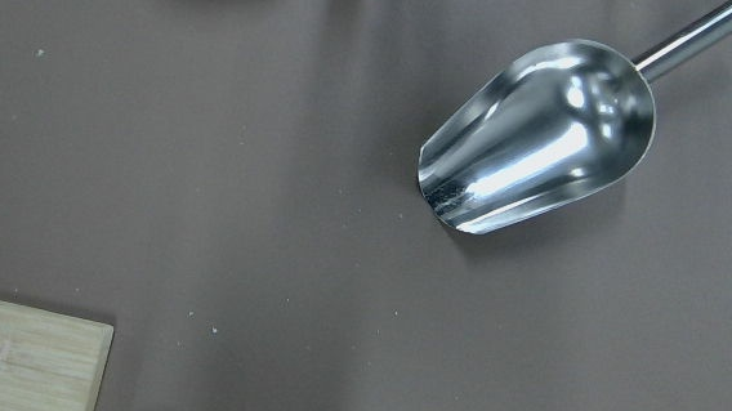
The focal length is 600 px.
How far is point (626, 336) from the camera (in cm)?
36.8
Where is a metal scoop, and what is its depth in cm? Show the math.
Pixel: (561, 125)
Opposite edges: (556, 44), (610, 183)
Apparent size = √((610 - 556)² + (183 - 44)²) = 149 px
Real size ≈ 9.4 cm
Distance from the camera = focal length · real size / apparent size = 600 · 9.4 / 149 = 37.9 cm
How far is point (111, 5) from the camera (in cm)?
45.9
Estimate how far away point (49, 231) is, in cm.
41.6
